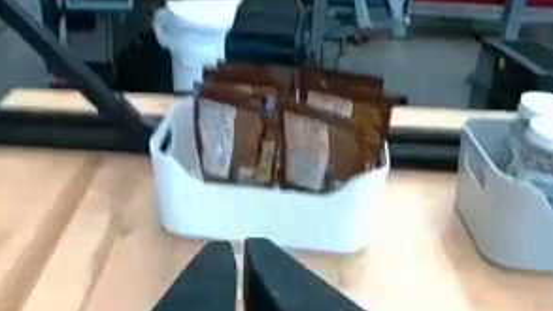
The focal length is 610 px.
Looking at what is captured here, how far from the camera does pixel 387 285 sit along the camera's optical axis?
49.2cm

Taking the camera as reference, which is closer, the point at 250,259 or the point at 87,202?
the point at 250,259

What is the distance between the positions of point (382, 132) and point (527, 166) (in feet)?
0.39

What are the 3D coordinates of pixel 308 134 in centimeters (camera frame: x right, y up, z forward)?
(2.3, 1.7, 50.5)

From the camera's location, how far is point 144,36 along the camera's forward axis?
2860 millimetres

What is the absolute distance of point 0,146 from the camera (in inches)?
26.02

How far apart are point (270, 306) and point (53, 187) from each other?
1.806ft

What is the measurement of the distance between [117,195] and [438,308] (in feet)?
1.00

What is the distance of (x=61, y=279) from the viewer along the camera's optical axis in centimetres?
45.8

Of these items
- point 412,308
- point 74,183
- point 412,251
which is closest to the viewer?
point 412,308

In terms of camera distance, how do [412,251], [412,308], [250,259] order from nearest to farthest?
1. [250,259]
2. [412,308]
3. [412,251]

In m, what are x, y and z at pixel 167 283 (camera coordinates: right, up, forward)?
(-0.086, -0.100, 0.467)

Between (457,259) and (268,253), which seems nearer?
(268,253)

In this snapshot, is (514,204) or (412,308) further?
(514,204)

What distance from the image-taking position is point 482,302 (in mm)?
483

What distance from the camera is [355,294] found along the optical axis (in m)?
0.48

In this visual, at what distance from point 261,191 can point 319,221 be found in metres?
0.05

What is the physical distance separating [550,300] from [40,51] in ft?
1.68

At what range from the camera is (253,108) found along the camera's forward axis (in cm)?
50.9

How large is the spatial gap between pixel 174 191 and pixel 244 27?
19.3 centimetres

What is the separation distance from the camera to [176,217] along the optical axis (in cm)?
51.7

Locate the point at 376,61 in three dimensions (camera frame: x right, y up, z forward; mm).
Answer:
(557, 546, 3682)

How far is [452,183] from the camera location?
2.161ft
